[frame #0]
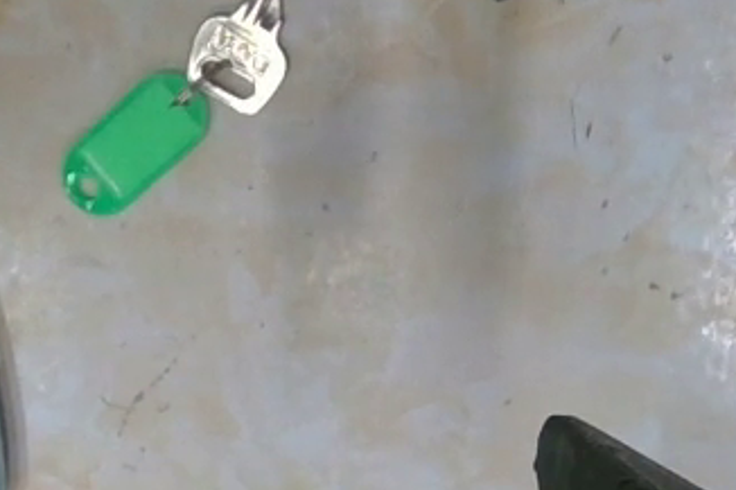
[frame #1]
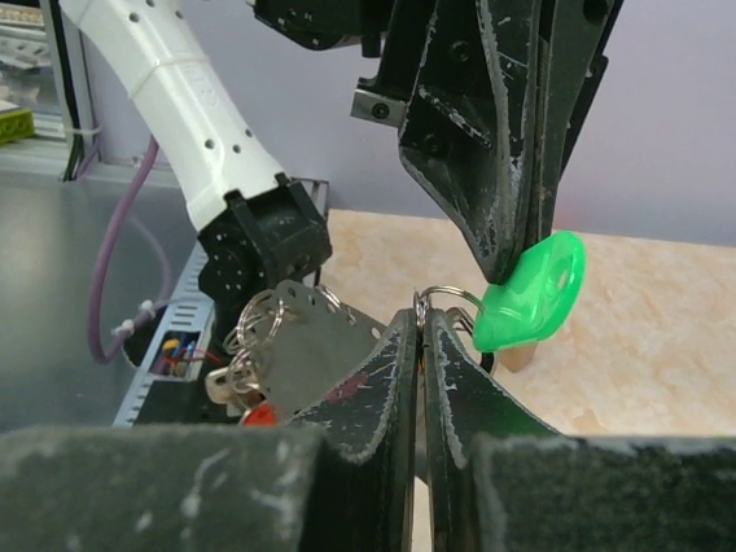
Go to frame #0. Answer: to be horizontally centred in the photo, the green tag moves right.
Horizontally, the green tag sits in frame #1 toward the right.
